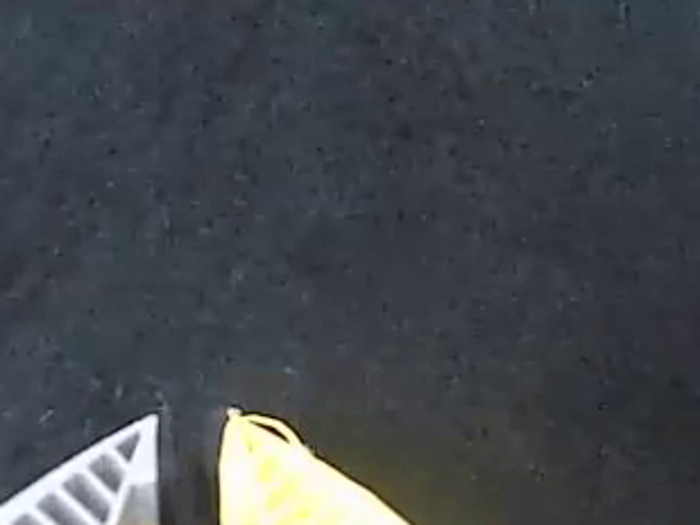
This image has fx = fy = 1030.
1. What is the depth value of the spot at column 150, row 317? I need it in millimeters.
151
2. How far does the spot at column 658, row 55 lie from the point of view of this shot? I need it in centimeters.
18.6
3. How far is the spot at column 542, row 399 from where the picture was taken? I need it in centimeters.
16.4
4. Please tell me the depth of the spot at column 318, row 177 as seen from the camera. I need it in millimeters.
164
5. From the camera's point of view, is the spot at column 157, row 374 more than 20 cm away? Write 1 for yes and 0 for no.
0
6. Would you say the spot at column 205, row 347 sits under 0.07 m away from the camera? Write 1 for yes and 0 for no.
0
